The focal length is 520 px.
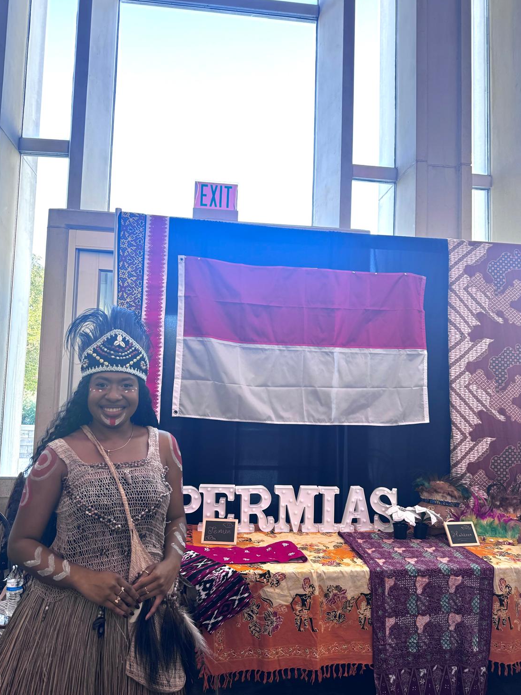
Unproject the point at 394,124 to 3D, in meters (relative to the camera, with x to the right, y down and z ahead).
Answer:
(1.18, -1.97, 4.60)

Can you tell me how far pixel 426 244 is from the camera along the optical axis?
343 centimetres

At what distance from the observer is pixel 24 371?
14.3 feet

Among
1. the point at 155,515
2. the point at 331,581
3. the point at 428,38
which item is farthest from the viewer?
the point at 428,38

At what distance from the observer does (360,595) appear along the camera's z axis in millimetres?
2372

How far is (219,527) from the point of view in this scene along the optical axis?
9.01 ft

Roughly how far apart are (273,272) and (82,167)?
6.22 ft

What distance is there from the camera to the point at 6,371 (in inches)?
165

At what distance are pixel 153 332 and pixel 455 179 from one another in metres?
2.83

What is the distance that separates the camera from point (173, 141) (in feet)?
14.7

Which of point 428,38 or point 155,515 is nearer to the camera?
point 155,515

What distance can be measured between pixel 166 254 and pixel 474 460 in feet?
7.59

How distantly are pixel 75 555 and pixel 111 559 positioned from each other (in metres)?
0.09

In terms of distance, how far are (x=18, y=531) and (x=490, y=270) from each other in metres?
3.19

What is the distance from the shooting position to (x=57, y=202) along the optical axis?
13.9 feet

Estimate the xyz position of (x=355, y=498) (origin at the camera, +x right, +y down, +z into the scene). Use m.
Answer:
(0.56, 0.89, 3.08)

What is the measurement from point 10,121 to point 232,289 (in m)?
2.43

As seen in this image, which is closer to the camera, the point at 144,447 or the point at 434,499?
the point at 144,447

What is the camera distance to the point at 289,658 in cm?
228

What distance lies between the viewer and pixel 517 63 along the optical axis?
15.2 feet

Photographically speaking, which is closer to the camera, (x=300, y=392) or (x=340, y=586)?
(x=340, y=586)

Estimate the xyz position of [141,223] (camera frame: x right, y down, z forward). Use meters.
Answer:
(-0.70, -0.73, 3.06)

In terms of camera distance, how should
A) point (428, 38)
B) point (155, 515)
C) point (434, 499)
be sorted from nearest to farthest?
point (155, 515)
point (434, 499)
point (428, 38)
